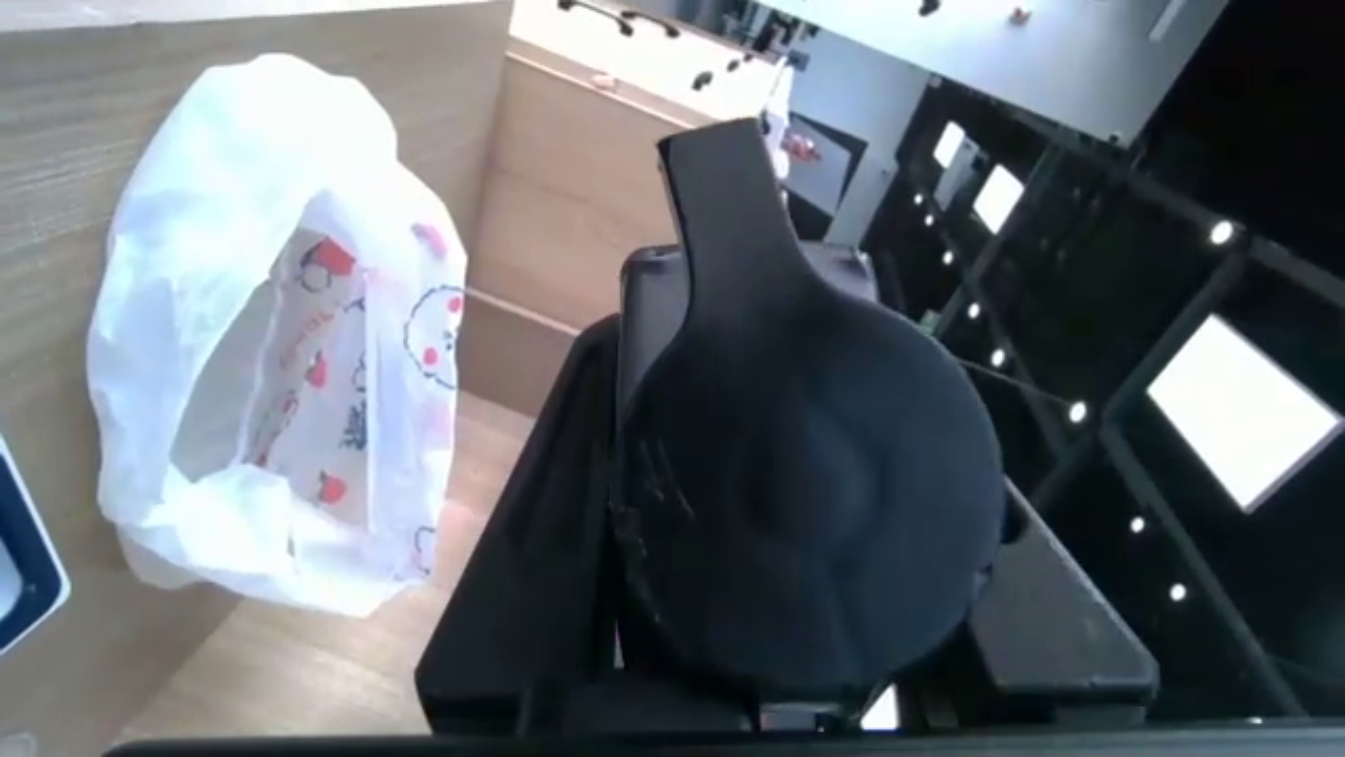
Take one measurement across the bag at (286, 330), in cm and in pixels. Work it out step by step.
Physical span ≈ 19.6 cm
Edge pixels: (96, 301), (452, 356)
Span in pixels = √((452 - 96)² + (356 - 301)²) = 360 px
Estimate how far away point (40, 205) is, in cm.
28.2
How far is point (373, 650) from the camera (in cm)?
58.1
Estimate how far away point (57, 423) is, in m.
0.34
